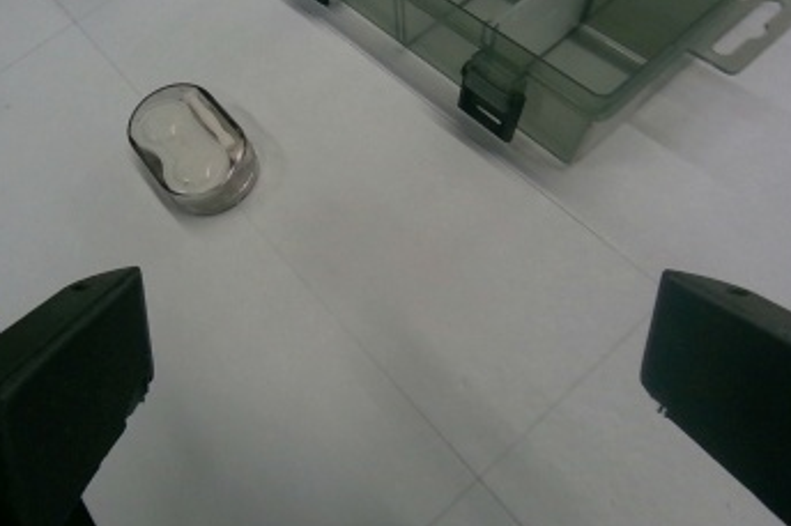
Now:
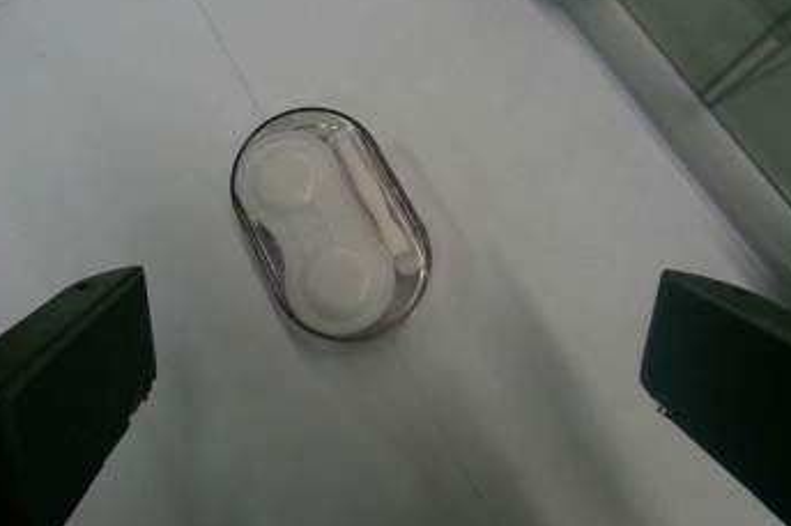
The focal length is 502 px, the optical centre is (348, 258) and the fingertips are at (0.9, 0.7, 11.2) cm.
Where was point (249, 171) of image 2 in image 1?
[139, 124]
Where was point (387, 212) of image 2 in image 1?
[221, 129]
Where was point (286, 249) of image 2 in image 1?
[164, 160]
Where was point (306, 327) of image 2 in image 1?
[179, 193]
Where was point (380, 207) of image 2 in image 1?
[217, 128]
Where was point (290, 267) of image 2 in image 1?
[166, 166]
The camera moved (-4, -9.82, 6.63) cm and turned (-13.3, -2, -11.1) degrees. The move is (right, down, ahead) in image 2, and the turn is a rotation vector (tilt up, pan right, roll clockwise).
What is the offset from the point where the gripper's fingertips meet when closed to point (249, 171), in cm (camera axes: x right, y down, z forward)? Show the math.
Same point in image 1: (139, 124)
Lens distortion: small
With the camera's turn undone = (139, 124) rotated by (13.3, 2, 11.1) degrees = (183, -50)
Parallax in y = -50 - 171 = -221 px
Pixels from centre = -50 - 258 = -308 px
Depth = (focal length * move down - pixels from centre * move ahead) / parallax = (502 * (-9.82) - (-308) * 6.63) / (-221) = (-4929.64 - (-2042.04)) / (-221) = -2887.6 / (-221) = 13.1 cm
Right of the camera = (x - centre x) * depth / focal length = (249 - 348) * 13.1 / 502 = -2.6 cm
Down from the camera = (y - centre y) * depth / focal length = (171 - 258) * 13.1 / 502 = -2.3 cm
From the fingertips = (right, down, depth) - fingertips = (-2.6, -2.3, 13.1) - (0.9, 0.7, 11.2) = (-3.5, -3.0, 1.9) cm
Is that point where the fingertips would close? no
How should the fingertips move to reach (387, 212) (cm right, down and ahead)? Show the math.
Same point in image 1: (221, 129)
Lens distortion: small
With the camera's turn undone = (221, 129) rotated by (13.3, 2, 11.1) degrees = (269, -27)
Parallax in y = -27 - 212 = -239 px
Pixels from centre = -27 - 258 = -285 px
Depth = (focal length * move down - pixels from centre * move ahead) / parallax = (502 * (-9.82) - (-285) * 6.63) / (-239) = (-4929.64 - (-1889.55)) / (-239) = -3040.09 / (-239) = 12.7 cm
Right of the camera = (x - centre x) * depth / focal length = (387 - 348) * 12.7 / 502 = 1.0 cm
Down from the camera = (y - centre y) * depth / focal length = (212 - 258) * 12.7 / 502 = -1.2 cm
From the fingertips = (right, down, depth) - fingertips = (1.0, -1.2, 12.7) - (0.9, 0.7, 11.2) = (0.1, -1.9, 1.5) cm
Is that point where the fingertips would close? no
